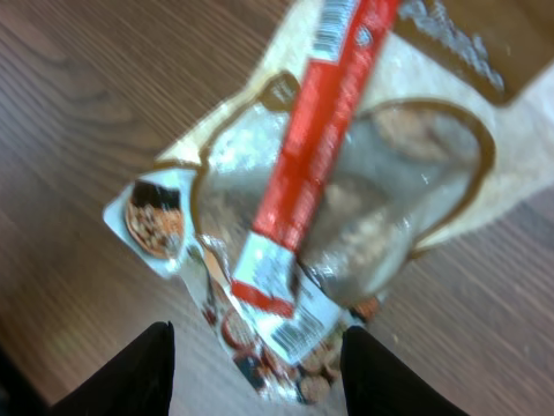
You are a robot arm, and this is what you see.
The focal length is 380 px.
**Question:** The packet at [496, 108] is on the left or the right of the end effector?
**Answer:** Looks like right.

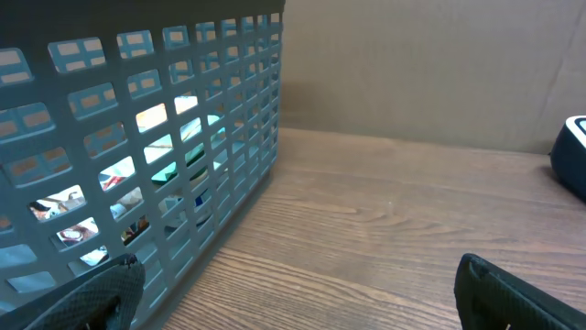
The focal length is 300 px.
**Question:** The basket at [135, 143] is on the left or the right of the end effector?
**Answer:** Looks like left.

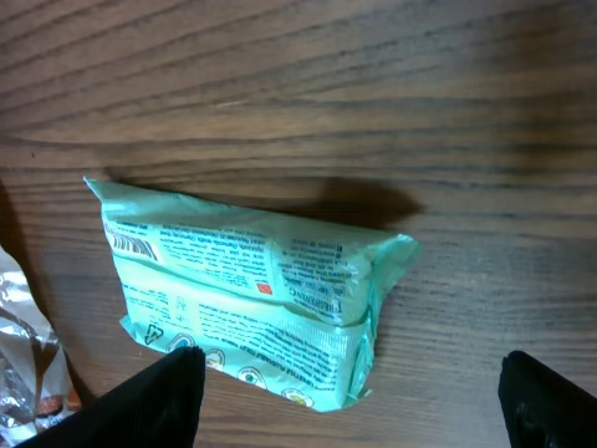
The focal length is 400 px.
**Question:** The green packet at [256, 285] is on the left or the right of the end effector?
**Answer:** Looks like left.

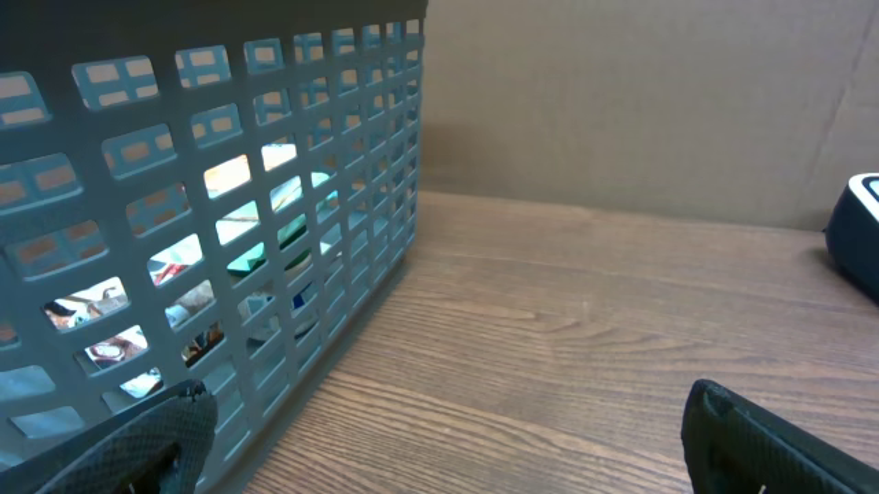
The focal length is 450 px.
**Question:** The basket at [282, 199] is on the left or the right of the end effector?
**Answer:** Looks like left.

